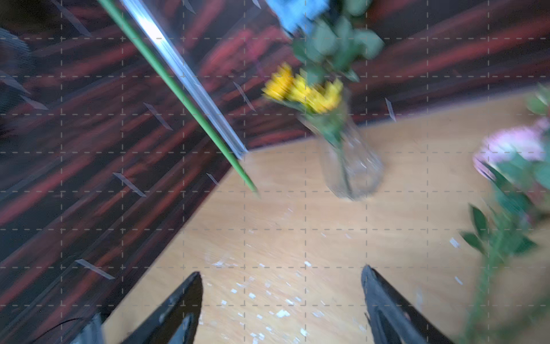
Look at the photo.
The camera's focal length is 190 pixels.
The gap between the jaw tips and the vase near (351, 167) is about 29.7 centimetres.
